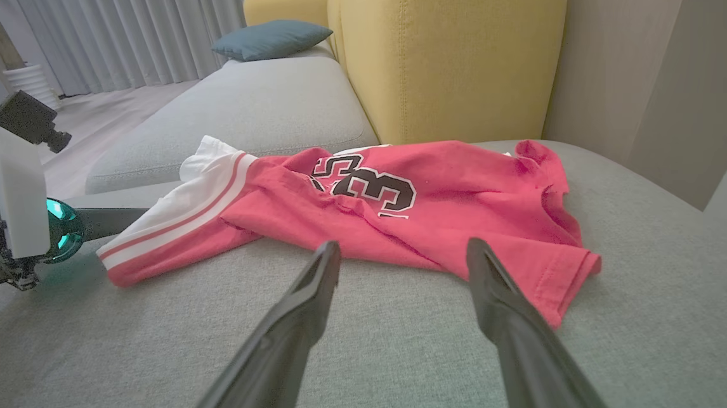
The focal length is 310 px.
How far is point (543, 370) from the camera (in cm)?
6.4
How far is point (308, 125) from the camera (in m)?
0.624
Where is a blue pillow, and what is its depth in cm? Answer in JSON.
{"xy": [271, 37], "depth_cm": 144.4}
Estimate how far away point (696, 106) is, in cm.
44.6
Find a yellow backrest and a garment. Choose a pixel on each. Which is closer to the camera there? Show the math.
Yellow backrest: at (450, 53), depth ≈ 49.0 cm
Garment: at (424, 205), depth ≈ 29.4 cm
Comparison: 29.4 < 49.0
Answer: garment
